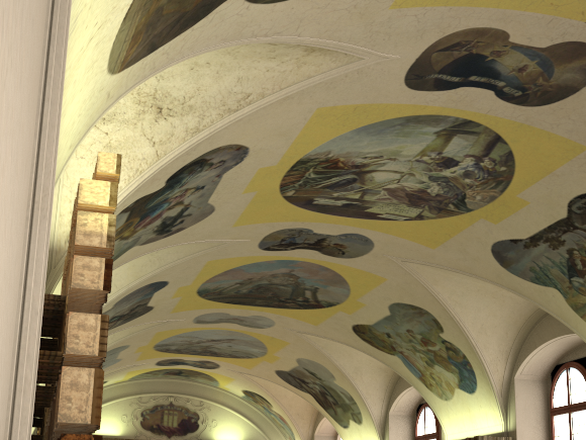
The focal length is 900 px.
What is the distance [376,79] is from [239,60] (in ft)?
6.84

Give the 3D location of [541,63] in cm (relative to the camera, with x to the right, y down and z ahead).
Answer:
(318, -199, 1183)

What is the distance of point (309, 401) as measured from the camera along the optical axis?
32.3 metres

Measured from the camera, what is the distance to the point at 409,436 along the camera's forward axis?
28.6 meters

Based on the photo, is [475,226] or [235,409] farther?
[235,409]

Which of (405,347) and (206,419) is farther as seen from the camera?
(206,419)

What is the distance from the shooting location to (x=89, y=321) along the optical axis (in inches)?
292

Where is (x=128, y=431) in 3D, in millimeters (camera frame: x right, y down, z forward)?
(-6693, 8593, 35753)

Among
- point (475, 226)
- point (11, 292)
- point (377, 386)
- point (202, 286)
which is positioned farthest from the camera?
point (377, 386)

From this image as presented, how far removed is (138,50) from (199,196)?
722 centimetres

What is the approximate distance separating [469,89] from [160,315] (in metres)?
13.8

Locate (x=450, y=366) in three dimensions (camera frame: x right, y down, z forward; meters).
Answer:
(4.00, 3.73, 22.71)

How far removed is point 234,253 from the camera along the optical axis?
19383 mm

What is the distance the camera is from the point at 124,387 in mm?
36267

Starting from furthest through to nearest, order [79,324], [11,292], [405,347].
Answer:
1. [405,347]
2. [79,324]
3. [11,292]

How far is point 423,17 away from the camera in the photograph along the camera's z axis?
10.6 meters

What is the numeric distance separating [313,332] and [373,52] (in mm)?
15880

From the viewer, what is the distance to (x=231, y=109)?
11531mm

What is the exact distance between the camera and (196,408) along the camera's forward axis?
36.8 meters

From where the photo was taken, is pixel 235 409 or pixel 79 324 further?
pixel 235 409

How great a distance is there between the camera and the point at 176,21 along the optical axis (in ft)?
25.1

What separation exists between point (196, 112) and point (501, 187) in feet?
20.4

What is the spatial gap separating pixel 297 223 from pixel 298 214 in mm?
509
